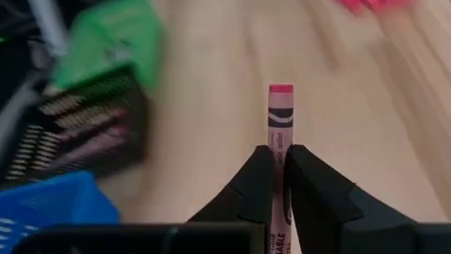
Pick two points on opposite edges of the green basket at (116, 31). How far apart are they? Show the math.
Real span ~ 12.1 cm
Opposite edges: (71, 37), (161, 40)
Apparent span = sqrt((161 - 71)**2 + (40 - 37)**2) = 90 px
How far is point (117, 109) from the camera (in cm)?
37.3
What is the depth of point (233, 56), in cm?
37.3
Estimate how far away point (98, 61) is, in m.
0.443
